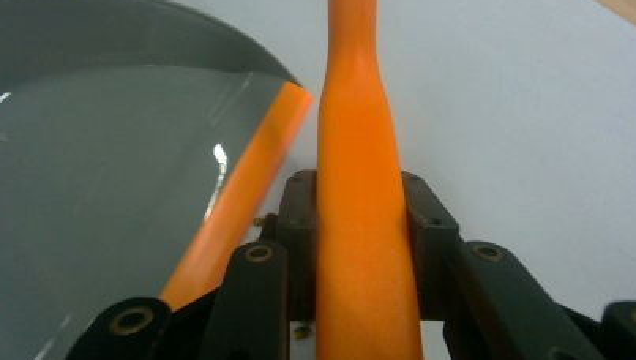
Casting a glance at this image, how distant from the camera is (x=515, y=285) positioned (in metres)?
0.061

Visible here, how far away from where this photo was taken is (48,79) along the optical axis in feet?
0.592

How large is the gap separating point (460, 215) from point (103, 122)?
0.179 metres

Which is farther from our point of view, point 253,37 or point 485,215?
point 253,37

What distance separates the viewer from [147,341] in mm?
52

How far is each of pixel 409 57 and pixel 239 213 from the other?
0.138 metres

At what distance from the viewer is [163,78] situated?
0.609 feet

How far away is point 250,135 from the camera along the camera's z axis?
173 mm

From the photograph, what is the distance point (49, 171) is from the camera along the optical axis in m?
0.156

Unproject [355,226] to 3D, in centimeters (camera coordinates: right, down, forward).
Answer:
(0.9, 1.1, 8.3)

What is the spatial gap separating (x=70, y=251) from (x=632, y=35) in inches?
13.82

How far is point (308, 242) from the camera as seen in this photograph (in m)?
0.078

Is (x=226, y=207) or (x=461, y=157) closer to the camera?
(x=226, y=207)

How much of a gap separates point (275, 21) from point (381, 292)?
0.624 ft

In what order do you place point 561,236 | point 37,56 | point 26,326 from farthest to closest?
point 37,56, point 561,236, point 26,326

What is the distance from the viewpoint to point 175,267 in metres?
0.140

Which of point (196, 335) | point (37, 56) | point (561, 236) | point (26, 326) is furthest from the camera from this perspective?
point (37, 56)

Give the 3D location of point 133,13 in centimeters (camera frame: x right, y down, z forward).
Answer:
(-11.0, -9.9, 20.3)

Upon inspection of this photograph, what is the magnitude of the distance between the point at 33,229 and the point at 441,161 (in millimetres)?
185

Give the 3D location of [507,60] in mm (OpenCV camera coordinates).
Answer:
(118, -74, 210)

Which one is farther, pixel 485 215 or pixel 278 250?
pixel 485 215

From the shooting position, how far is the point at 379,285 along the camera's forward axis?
0.074 metres

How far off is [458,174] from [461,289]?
113 millimetres
